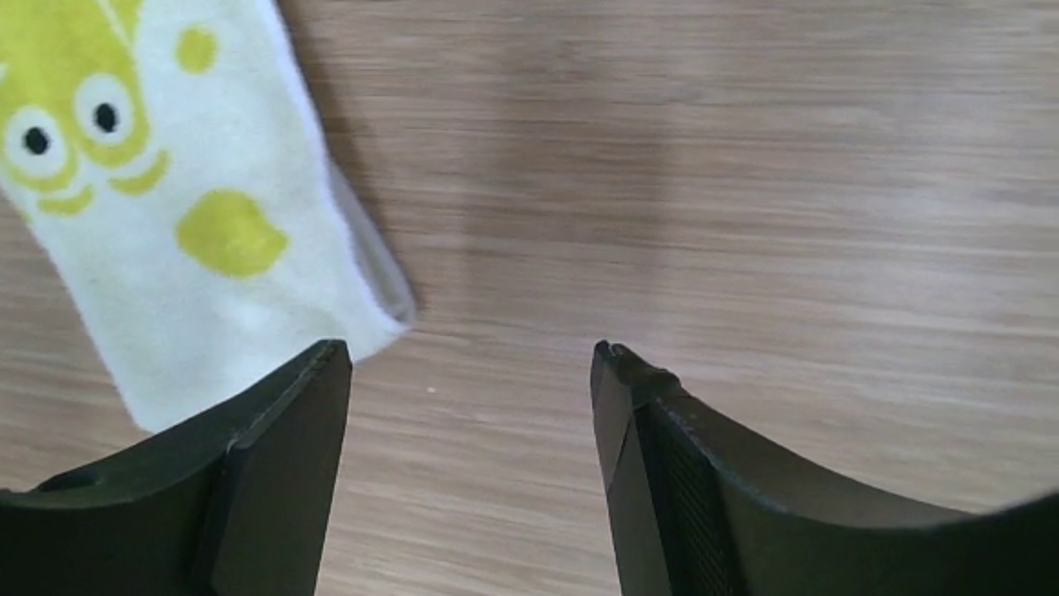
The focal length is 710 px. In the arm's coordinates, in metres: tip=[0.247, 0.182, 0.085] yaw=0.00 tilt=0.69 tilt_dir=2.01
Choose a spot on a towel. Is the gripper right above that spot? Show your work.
Towel: pixel (88, 15)
Spot straight below the gripper: (552, 277)
Gap right in the picture ≈ -0.147 m
Gap up in the picture ≈ 0.078 m
Picture right, in the arm's axes = (cos(yaw), sin(yaw)) = (cos(0.00), sin(0.00)) = (1.000, 0.000)
Picture up, in the arm's axes = (-sin(yaw), cos(yaw)) = (0.000, 1.000)
Move = gap right × picture right + gap up × picture up = -0.147 × (1.000, 0.000) + 0.078 × (0.000, 1.000) = (-0.147, 0.078) m
Target = tip + move = (0.247, 0.182) + (-0.147, 0.078) = (0.100, 0.260) m
Length of the move = √((-0.147)² + 0.078²) = 0.166 m
Lined up (within 0.02 m)? 0.166 ≥ 0.02, so no
